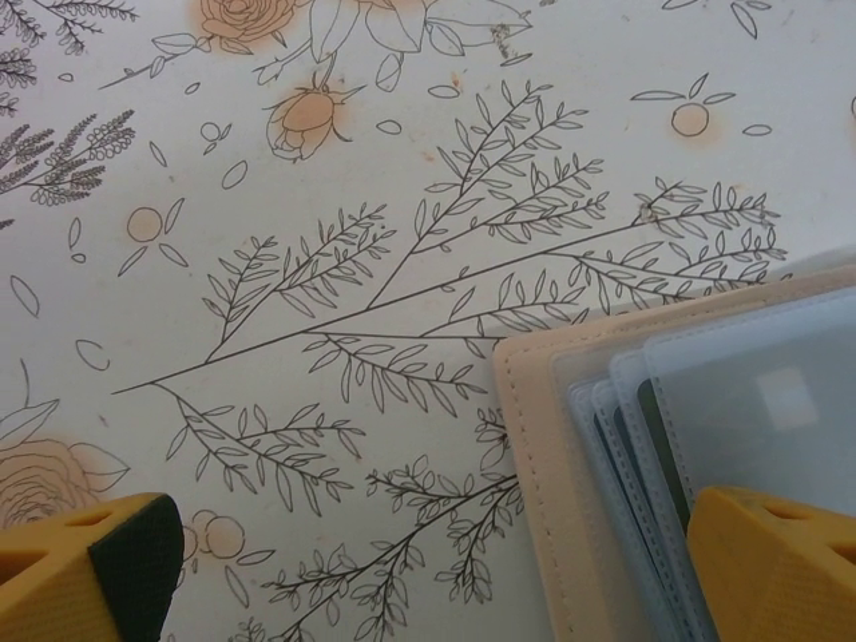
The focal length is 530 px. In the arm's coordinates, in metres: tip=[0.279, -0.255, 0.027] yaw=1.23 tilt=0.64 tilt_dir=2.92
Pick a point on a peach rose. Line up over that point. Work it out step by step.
Peach rose: at (245, 20)
Spot straight below the gripper: (441, 500)
Offset right in the picture ~ -0.048 m
Offset up in the picture ~ 0.120 m
Picture right, in the arm's axes = (cos(yaw), sin(yaw)) = (cos(1.23), sin(1.23)) = (0.334, 0.942)
Picture up, in the arm's axes = (-sin(yaw), cos(yaw)) = (-0.942, 0.334)
Move = offset right * picture right + offset up * picture up = -0.048 * (0.334, 0.942) + 0.120 * (-0.942, 0.334) = (-0.129, -0.005) m
New position = tip + move = (0.279, -0.255) + (-0.129, -0.005) = (0.150, -0.260) m
Distance to move = sqrt((-0.129)**2 + (-0.005)**2) = 0.129 m
Lined up already (within 0.02 m)? 0.129 >= 0.02, so no
